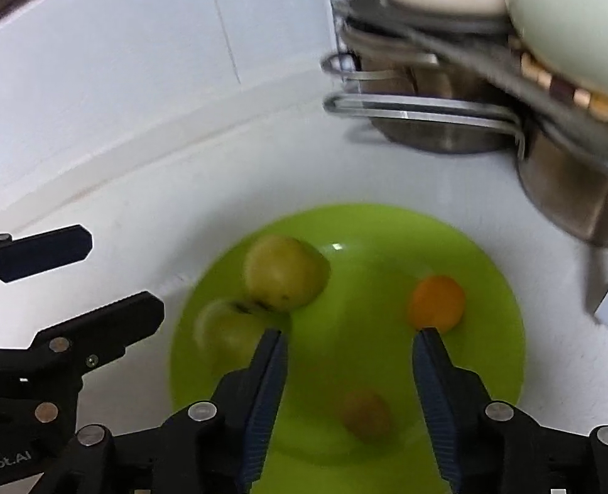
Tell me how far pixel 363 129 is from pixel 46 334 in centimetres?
36.3

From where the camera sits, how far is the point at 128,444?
2.87 inches

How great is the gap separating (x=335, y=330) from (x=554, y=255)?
6.74 inches

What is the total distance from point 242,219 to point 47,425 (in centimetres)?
27.4

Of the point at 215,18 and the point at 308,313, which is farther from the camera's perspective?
the point at 215,18

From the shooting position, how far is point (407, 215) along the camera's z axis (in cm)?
27.4

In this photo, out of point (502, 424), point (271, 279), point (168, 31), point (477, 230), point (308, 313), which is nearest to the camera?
point (502, 424)

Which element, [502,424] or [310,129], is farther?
[310,129]

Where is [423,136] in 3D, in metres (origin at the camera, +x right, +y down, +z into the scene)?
(0.107, -0.101, 0.329)

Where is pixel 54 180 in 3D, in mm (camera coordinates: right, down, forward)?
(-317, -79, 410)

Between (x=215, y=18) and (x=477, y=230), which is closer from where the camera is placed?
(x=477, y=230)

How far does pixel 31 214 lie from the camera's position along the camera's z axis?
0.421m

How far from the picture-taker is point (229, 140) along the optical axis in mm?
437

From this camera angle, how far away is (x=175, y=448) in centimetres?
6.8

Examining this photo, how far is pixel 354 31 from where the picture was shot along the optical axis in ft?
1.003

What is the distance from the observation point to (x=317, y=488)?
0.171m

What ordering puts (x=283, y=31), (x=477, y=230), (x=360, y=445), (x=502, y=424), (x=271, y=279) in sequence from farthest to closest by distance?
(x=283, y=31) → (x=477, y=230) → (x=271, y=279) → (x=360, y=445) → (x=502, y=424)

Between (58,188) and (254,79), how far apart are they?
28.5 centimetres

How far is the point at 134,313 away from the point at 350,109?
0.774 feet

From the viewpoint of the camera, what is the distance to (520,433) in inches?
2.53

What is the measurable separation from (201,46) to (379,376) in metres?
0.385

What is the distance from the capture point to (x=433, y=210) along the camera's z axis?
300 mm

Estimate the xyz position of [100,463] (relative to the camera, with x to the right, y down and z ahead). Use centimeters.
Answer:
(-4.2, 4.3, 6.2)
